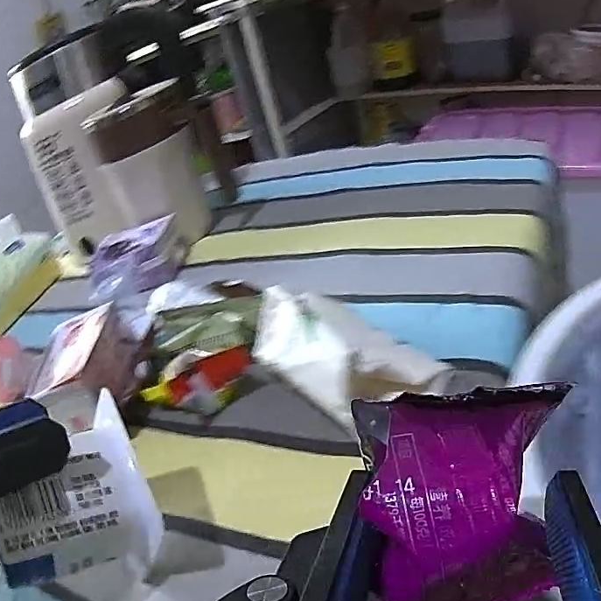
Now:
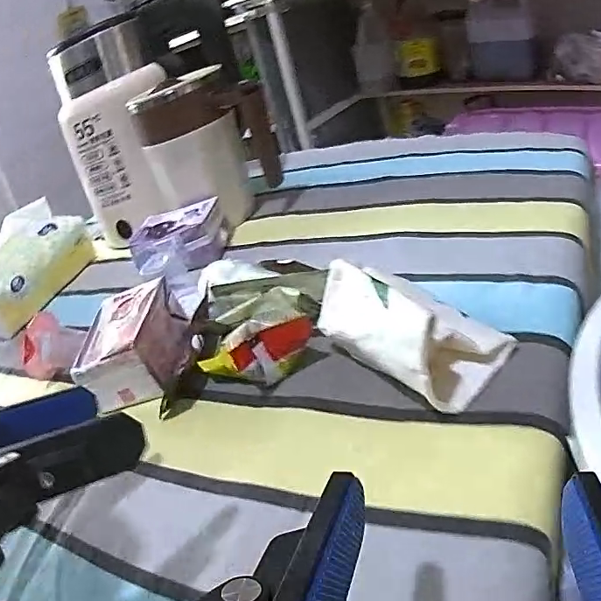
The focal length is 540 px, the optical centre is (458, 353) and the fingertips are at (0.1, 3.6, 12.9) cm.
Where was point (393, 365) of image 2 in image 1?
[323, 397]
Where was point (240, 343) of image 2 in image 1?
[178, 373]
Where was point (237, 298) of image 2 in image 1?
[183, 323]
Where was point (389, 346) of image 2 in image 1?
[318, 379]
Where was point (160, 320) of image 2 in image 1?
[108, 347]
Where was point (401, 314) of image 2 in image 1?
[327, 348]
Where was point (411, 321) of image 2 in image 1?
[336, 355]
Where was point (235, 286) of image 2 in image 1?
[182, 311]
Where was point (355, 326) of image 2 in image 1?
[288, 357]
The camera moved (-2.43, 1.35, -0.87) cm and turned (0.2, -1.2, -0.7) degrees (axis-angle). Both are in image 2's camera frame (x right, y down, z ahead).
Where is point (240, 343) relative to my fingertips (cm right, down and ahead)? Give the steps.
Match in image 1: (178, 373)
Lens distortion: too large to triangulate
Depth by eye ≈ 23.6 cm
Right of the camera ≈ -10.1 cm
Down from the camera ≈ -0.5 cm
From the fingertips = (right, down, depth) - fingertips = (-10.1, -0.5, 23.6) - (0.1, 3.6, 12.9) = (-10.2, -4.1, 10.7) cm
Between the fingers? no
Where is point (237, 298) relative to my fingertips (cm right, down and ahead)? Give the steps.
Match in image 1: (183, 323)
Lens distortion: too large to triangulate
Depth by eye ≈ 29.1 cm
Right of the camera ≈ -12.7 cm
Down from the camera ≈ -3.2 cm
From the fingertips = (right, down, depth) - fingertips = (-12.7, -3.2, 29.1) - (0.1, 3.6, 12.9) = (-12.8, -6.8, 16.2) cm
Between the fingers? no
